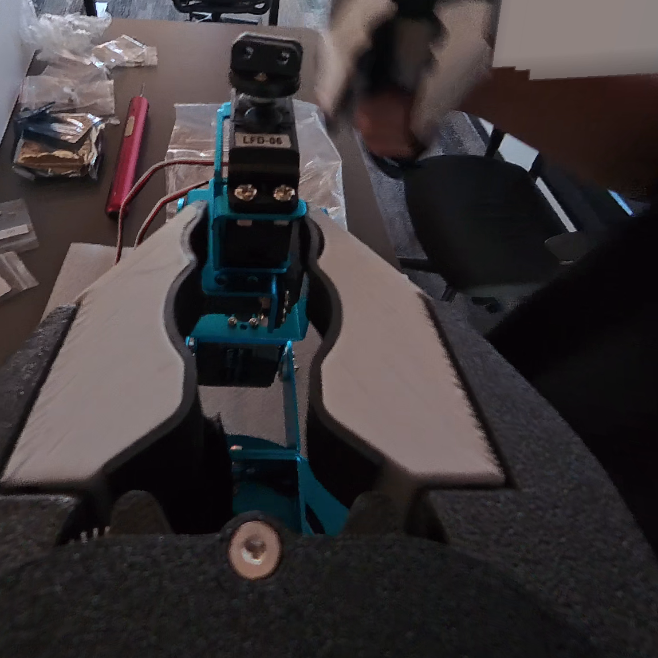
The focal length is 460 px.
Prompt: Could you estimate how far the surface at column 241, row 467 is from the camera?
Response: 212 millimeters.

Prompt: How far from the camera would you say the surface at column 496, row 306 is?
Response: Close to 1707 millimeters.

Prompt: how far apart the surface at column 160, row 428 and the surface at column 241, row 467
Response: Just about 151 millimeters.

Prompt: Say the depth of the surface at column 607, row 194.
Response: The surface at column 607, row 194 sits about 1321 millimeters away.

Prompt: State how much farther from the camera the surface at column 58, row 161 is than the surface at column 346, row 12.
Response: Something like 144 millimeters.

